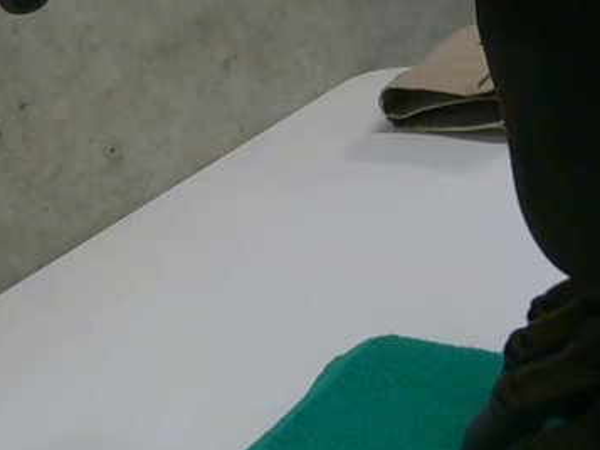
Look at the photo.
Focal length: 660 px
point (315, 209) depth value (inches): 24.2
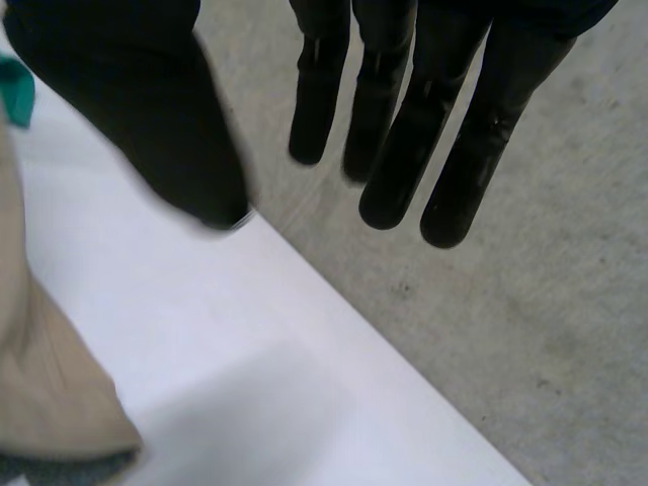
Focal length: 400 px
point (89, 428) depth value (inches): 8.8
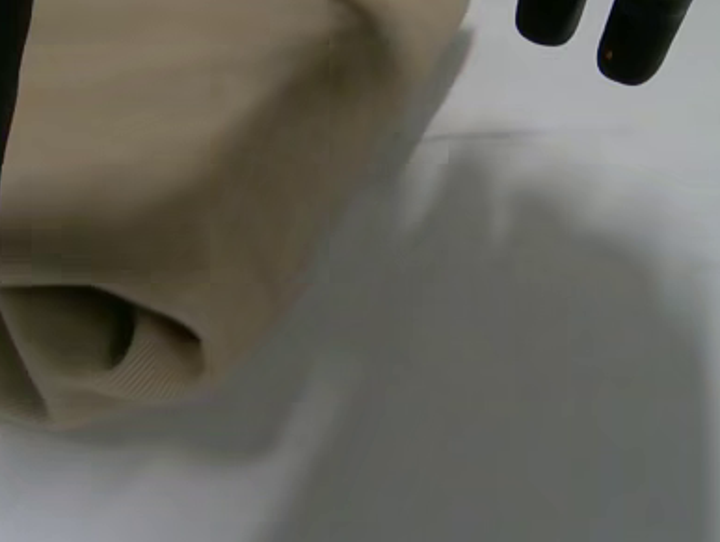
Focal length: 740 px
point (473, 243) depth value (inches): 7.3
